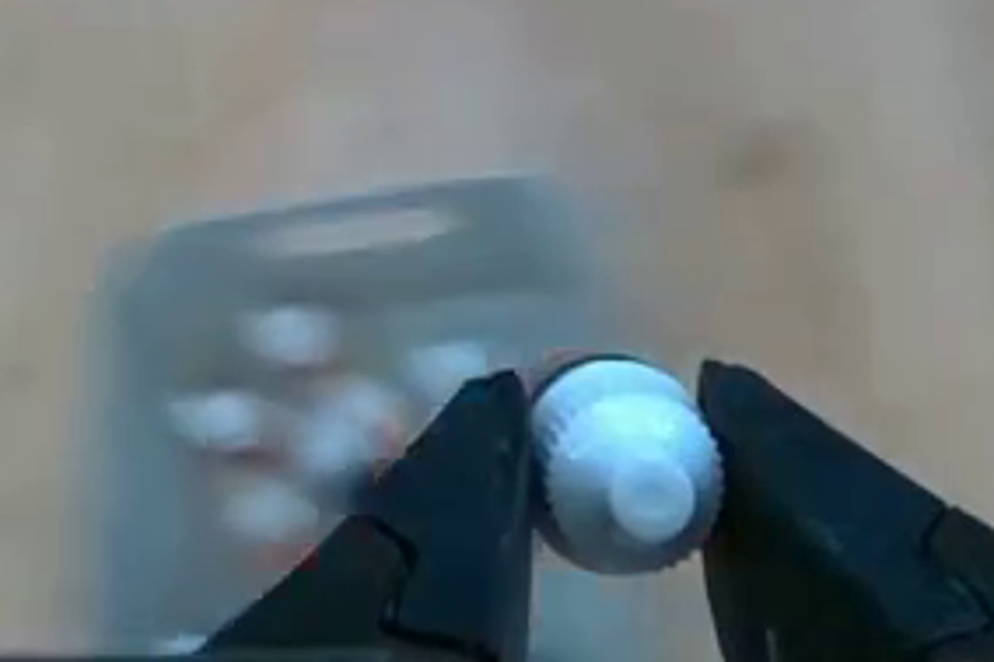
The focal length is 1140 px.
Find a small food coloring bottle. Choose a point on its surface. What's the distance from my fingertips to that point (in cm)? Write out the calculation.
Where the fingertips would meet: pixel (600, 405), depth: about 11.0 cm
Small food coloring bottle: pixel (617, 460), depth: about 8.9 cm
Forward = object depth - fingertip depth = 8.9 - 11.0 = -2.1 cm
Right of the fingertips: about 0.0 cm
Down from the fingertips: about 0.1 cm
Distance = sqrt(forward^2 + right^2 + down^2) = sqrt((-2.1)^2 + 0.0^2 + 0.1^2) = 2.1 cm
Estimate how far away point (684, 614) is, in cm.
32.7
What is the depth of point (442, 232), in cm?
38.5
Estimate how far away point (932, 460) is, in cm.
33.0
